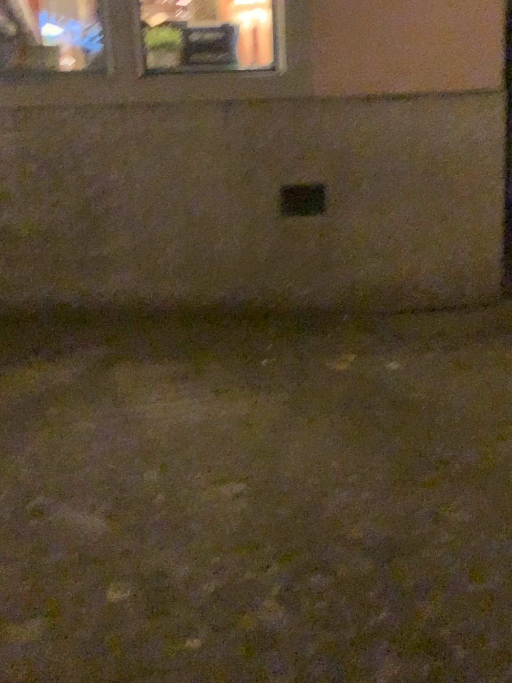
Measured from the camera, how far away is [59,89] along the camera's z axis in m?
4.59

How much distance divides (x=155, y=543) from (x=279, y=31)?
136 inches

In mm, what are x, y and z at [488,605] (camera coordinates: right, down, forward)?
(659, 747, 2248)

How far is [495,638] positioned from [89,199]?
138 inches

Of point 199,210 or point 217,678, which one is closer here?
point 217,678

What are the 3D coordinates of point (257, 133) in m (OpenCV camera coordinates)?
(0.01, -1.30, 4.81)

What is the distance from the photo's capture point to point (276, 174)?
16.1 feet

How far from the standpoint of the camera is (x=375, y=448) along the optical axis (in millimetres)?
3192

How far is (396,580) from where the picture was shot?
236 centimetres

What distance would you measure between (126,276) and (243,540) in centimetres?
264

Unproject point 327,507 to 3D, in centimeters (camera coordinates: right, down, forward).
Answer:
(25, 57, 275)

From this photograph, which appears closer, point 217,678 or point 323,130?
point 217,678

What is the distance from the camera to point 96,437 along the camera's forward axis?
3.27 meters

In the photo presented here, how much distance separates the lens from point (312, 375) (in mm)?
4055

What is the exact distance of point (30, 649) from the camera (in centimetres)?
204

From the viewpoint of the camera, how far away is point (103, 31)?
181 inches

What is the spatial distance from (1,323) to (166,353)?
1170 mm

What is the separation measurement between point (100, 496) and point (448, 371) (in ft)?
6.85

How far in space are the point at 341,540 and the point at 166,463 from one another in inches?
32.1

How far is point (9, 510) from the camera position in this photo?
2.70 metres
